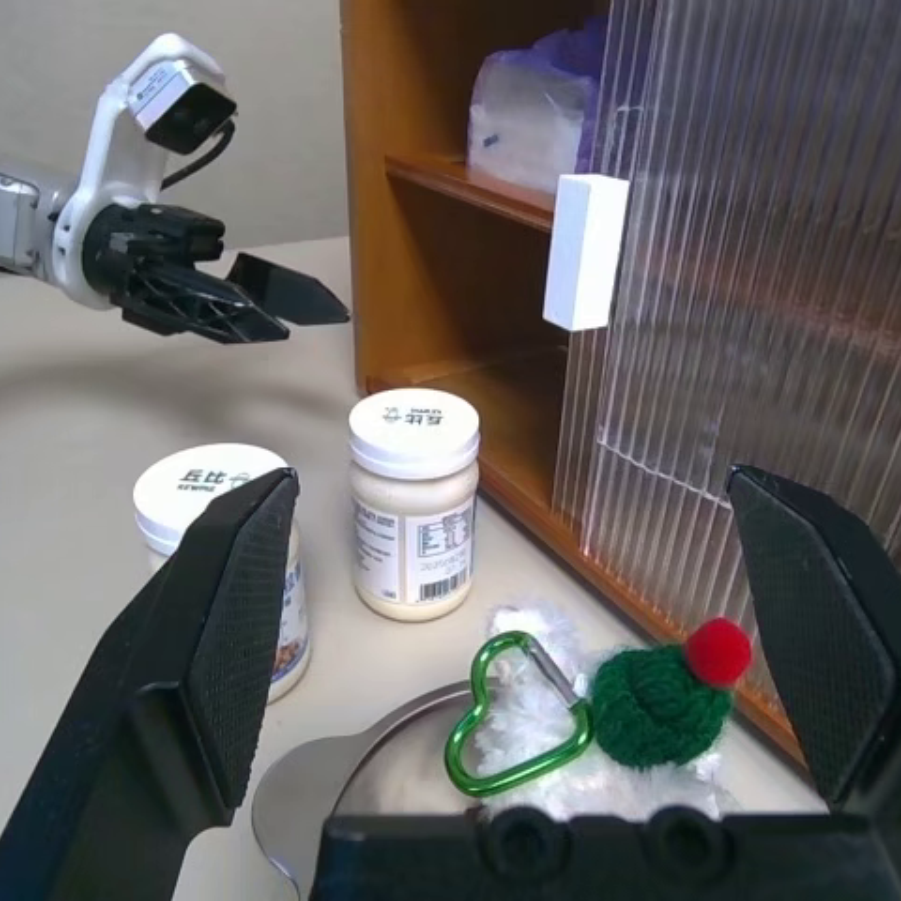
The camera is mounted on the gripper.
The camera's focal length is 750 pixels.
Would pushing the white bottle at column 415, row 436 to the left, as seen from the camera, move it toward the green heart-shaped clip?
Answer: no
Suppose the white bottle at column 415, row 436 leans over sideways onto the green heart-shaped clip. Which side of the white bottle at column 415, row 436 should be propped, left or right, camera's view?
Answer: right
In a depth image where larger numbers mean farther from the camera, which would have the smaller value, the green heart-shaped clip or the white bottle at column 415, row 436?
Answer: the green heart-shaped clip
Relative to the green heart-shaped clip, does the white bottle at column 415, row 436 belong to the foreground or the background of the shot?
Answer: the background
